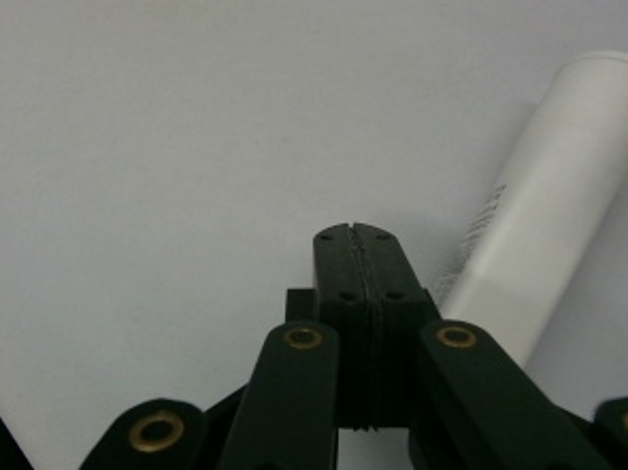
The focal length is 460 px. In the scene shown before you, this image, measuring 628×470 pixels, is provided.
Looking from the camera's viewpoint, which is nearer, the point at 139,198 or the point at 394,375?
the point at 394,375

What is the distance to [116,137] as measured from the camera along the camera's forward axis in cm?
15.4

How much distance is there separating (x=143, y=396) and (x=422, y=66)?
12.1 cm

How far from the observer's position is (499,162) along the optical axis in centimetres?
12.2

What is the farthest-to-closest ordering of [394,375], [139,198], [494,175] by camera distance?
1. [139,198]
2. [494,175]
3. [394,375]

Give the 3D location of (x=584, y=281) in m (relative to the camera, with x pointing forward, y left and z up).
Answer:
(0.107, -0.063, -0.011)

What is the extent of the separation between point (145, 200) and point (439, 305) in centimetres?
9.2

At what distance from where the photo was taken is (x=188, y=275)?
0.130 m

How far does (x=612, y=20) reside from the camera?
0.424 ft

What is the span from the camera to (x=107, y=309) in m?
0.132

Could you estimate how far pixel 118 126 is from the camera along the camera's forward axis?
0.155 meters

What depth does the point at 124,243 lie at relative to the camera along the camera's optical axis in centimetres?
13.8

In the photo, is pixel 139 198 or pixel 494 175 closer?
pixel 494 175

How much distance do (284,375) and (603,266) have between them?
0.281 feet

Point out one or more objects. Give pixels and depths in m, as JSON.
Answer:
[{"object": "tube", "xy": [543, 205], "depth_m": 0.115}]

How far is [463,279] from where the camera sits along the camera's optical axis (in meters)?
0.112

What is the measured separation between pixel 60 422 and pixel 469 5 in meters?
0.168

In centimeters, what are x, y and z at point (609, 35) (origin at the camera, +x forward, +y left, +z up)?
(12.8, -8.3, 5.6)
